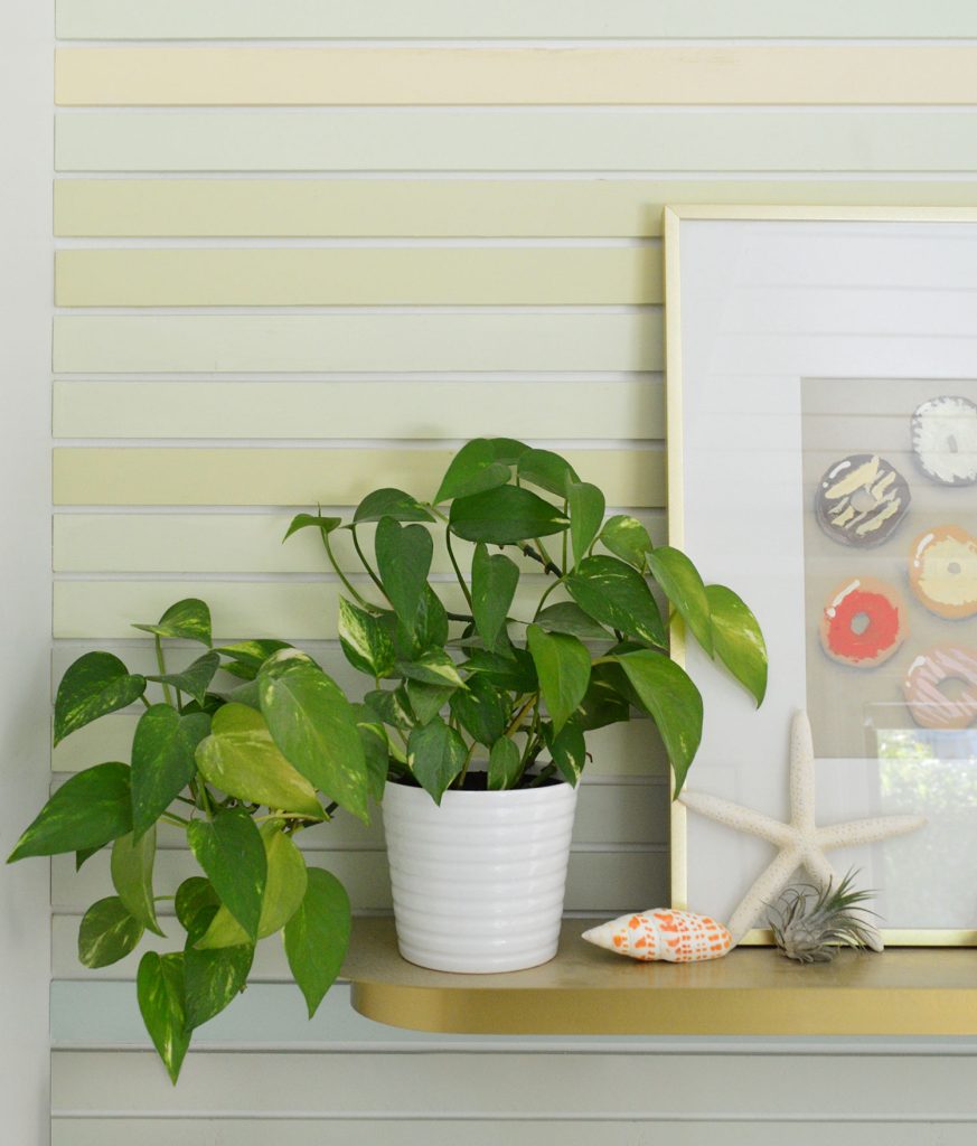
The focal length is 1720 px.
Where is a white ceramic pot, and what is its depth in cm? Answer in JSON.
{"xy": [478, 875], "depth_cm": 113.1}
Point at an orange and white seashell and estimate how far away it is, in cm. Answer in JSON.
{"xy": [664, 937], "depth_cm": 116.8}
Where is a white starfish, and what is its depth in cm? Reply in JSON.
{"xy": [794, 833], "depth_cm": 120.6}
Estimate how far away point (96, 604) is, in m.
1.281
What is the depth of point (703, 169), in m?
1.282
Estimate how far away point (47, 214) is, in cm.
127.7
